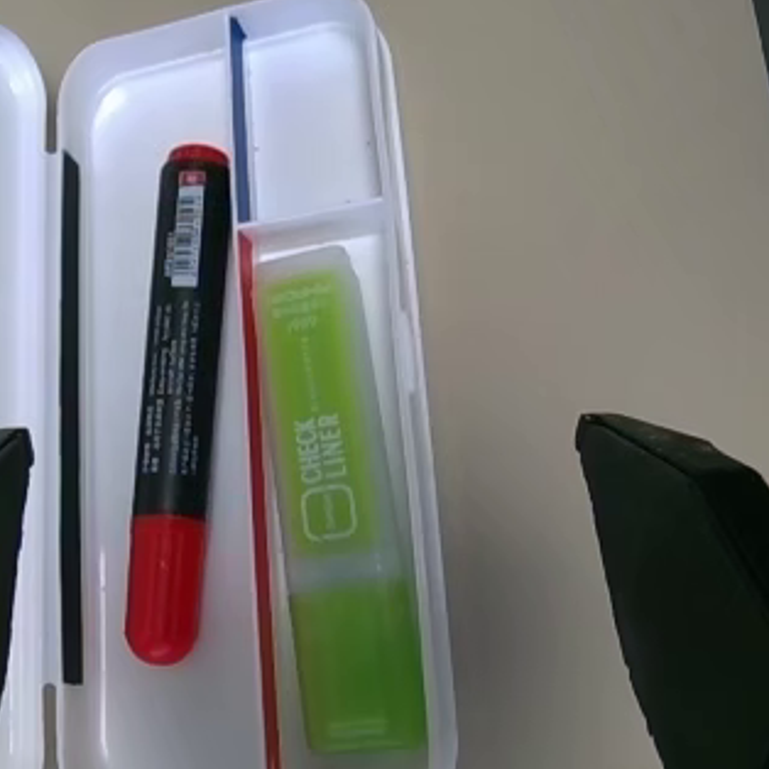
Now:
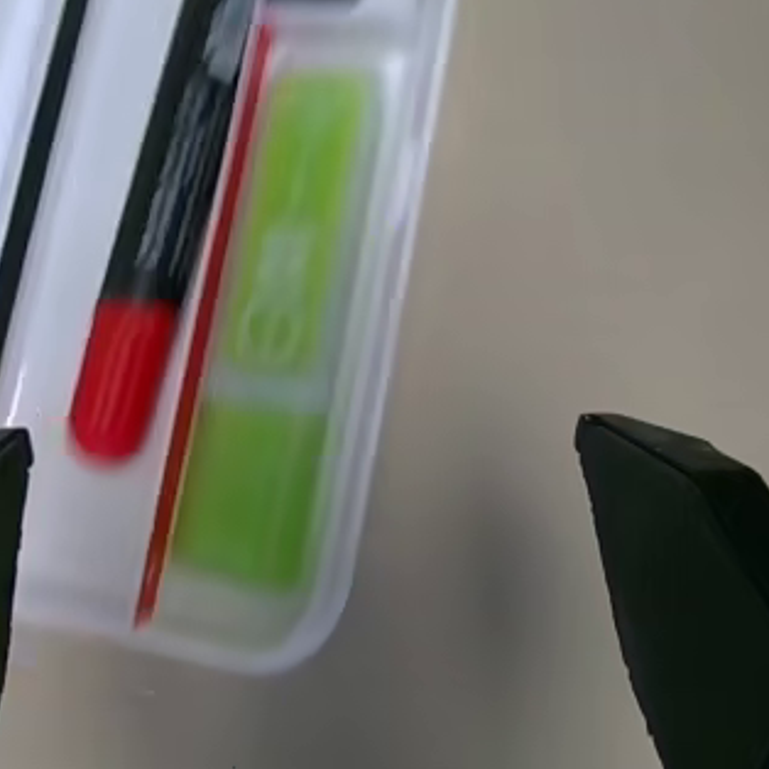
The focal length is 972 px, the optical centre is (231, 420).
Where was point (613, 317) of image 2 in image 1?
hidden
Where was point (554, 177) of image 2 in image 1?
[531, 320]
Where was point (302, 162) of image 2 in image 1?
[303, 356]
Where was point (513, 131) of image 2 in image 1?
[484, 285]
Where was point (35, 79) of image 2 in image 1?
[50, 330]
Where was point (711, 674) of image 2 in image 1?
on the gripper
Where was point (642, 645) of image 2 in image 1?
on the gripper
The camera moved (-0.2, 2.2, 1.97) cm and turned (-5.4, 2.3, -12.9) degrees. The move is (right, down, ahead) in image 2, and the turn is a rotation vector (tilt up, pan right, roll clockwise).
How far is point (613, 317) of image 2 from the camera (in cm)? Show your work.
In image 1: hidden, so can't triangulate
Depth ~ 19.1 cm
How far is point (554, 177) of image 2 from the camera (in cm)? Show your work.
In image 1: (531, 320)
Lens distortion: small
Without the rotation = (531, 320) rotated by (5.4, -2.3, 12.9) degrees = (517, 294)
Disparity in y = 294 - 177 = 117 px
Pixels from centre = 294 - 420 = -126 px
Depth = (focal length * move down - pixels from centre * move ahead) / disparity = (972 * 2.2 - (-126) * 1.97) / 117 = (2138.4 - (-248.22)) / 117 = 2386.62 / 117 = 20.4 cm
